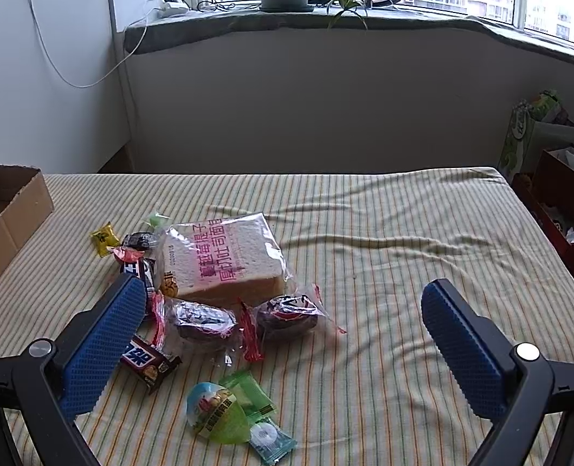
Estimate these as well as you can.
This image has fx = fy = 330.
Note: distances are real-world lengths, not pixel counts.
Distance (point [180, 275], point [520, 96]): 94 cm
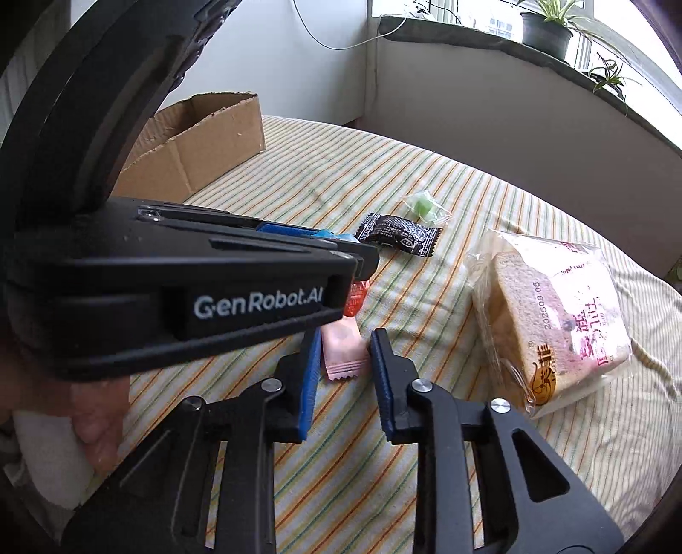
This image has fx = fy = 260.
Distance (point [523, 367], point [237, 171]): 26 cm
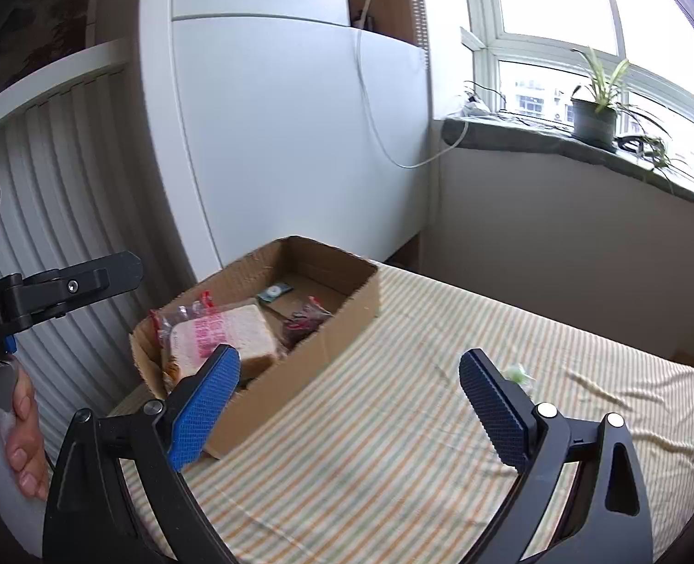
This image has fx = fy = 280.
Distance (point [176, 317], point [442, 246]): 74 cm
